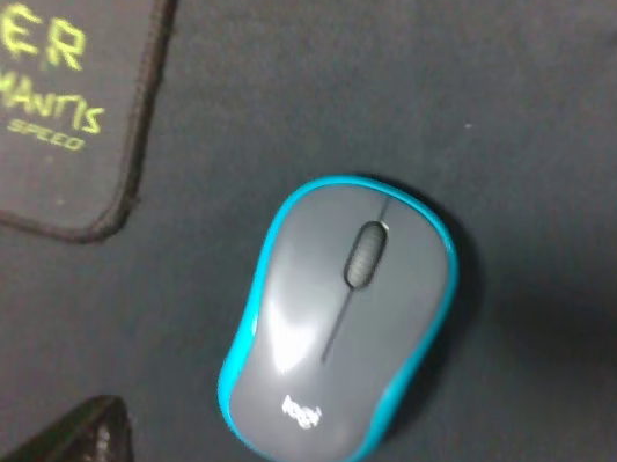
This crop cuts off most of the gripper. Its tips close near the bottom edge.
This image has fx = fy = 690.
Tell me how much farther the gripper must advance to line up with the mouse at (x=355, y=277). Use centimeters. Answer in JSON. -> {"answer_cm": 8.7}
